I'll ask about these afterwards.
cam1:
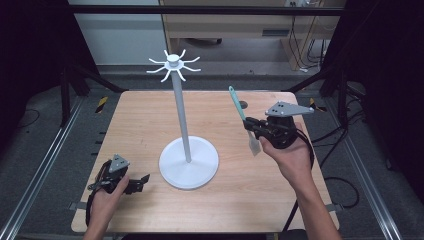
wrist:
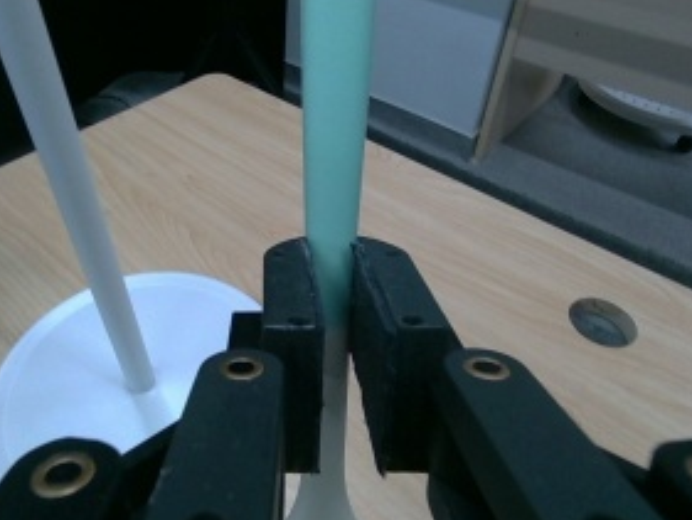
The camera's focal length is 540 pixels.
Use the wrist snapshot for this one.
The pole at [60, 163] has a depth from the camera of 0.229 m.
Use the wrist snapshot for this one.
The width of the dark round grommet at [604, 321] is 0.047 m.
